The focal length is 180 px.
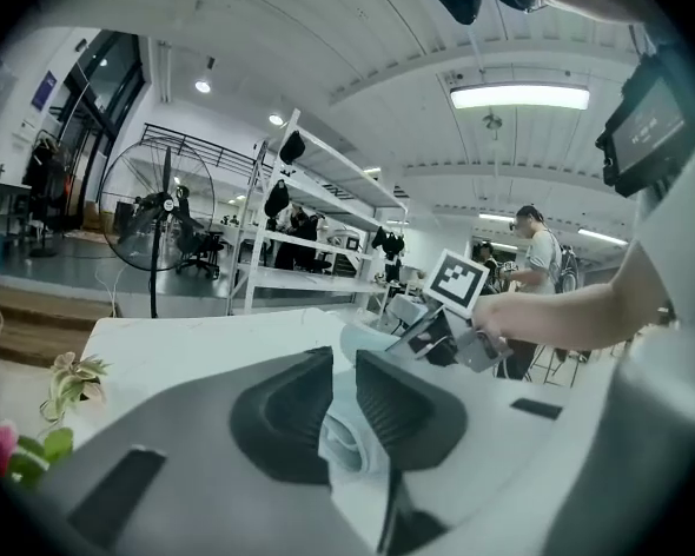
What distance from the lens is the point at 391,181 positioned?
110.71 inches

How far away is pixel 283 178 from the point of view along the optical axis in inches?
43.62

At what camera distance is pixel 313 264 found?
302.9 cm

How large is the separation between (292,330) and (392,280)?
2360 mm

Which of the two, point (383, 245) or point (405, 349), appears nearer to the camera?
point (405, 349)

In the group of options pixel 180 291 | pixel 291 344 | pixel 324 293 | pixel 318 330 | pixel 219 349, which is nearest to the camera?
pixel 219 349

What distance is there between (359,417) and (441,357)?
0.161 metres

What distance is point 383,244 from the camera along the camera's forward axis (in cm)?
216.2

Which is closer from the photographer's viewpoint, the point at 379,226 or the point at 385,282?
the point at 379,226

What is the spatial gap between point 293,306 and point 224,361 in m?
1.944

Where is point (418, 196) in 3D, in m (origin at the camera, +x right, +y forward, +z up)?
(1.701, 3.803, 1.924)

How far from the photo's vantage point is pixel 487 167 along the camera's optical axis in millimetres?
2050

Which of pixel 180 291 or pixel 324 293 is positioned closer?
pixel 180 291

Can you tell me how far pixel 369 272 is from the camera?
2.912 meters

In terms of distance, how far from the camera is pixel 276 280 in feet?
4.599

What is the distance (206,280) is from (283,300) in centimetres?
99.9

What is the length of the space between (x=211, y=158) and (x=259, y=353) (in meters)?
7.342

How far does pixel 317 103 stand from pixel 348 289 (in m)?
2.233

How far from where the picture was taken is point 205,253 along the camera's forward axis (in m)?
2.082

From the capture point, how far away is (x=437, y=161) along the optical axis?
250.6 centimetres

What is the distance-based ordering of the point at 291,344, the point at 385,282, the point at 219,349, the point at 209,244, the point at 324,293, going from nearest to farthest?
the point at 219,349 → the point at 291,344 → the point at 209,244 → the point at 385,282 → the point at 324,293

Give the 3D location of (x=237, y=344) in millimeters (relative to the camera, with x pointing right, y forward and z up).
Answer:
(-247, 354, -154)

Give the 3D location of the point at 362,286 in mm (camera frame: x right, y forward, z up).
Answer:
(187, 2255, -113)
